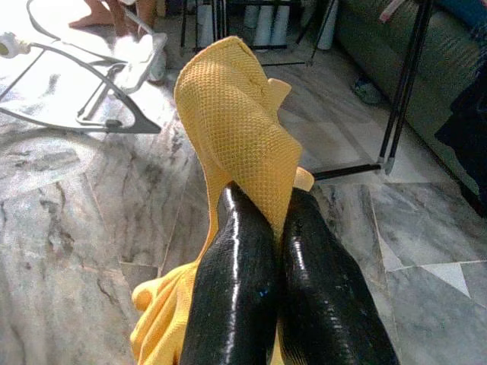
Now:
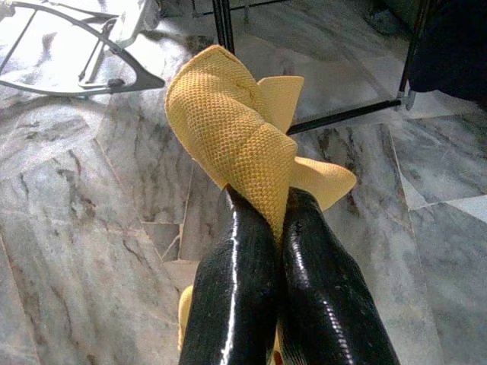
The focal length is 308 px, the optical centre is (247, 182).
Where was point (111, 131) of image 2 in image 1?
[102, 167]
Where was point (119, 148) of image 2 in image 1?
[107, 185]
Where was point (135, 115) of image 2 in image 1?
[128, 154]
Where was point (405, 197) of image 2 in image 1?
[382, 258]
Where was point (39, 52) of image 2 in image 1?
[45, 87]
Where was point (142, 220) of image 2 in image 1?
[120, 260]
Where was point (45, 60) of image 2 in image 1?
[47, 94]
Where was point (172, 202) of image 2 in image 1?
[153, 244]
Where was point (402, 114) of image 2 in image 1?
[381, 178]
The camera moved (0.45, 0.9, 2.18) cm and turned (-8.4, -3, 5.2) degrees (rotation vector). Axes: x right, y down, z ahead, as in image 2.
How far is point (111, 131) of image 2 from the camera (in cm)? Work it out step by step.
In image 1: (102, 167)
Lens distortion: small
With the camera's turn undone = (102, 167) rotated by (8.4, 3, -5.2) degrees = (116, 135)
Parallax in x = 116 − 111 = 5 px, too small to triangulate
Estimated depth ≈ 89.9 cm
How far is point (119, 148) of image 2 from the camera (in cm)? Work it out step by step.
In image 1: (107, 185)
Lens distortion: small
With the camera's turn undone = (107, 185) rotated by (8.4, 3, -5.2) degrees = (124, 152)
Parallax in x = 124 − 119 = 5 px, too small to triangulate
Estimated depth ≈ 87.2 cm
